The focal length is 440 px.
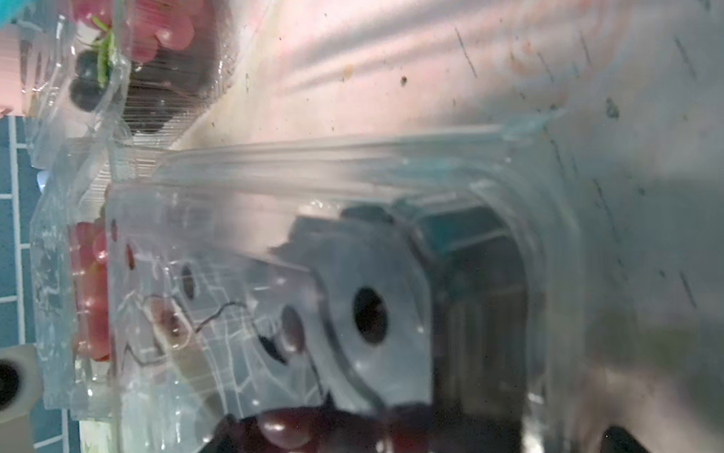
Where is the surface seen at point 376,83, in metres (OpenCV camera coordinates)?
(0.006, -0.051, 0.165)

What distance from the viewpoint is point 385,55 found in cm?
16.0

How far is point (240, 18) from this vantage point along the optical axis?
241 mm

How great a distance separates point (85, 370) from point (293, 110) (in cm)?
14.6

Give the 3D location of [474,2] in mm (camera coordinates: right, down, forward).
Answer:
(35, -65, 130)

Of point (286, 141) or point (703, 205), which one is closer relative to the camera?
point (703, 205)

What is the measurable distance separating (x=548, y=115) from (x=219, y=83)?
204 mm

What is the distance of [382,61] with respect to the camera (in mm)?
162

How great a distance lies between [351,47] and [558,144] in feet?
0.312

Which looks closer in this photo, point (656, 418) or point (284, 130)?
point (656, 418)

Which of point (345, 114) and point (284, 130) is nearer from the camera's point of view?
point (345, 114)

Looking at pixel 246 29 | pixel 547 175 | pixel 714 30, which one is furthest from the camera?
pixel 246 29

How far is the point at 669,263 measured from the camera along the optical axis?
98mm

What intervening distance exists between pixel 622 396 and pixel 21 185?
2.449 feet

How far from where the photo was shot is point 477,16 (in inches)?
5.12

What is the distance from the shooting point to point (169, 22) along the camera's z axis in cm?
23.1

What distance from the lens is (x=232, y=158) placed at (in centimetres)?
25.1

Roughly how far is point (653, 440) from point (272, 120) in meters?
0.191

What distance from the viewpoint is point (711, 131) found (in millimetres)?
89

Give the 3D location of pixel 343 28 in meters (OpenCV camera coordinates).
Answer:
(-0.007, -0.076, 0.177)

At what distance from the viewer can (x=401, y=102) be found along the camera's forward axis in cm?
15.6

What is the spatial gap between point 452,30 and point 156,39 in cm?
16.2

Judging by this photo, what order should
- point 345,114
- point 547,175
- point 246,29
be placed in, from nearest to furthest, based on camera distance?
point 547,175 → point 345,114 → point 246,29
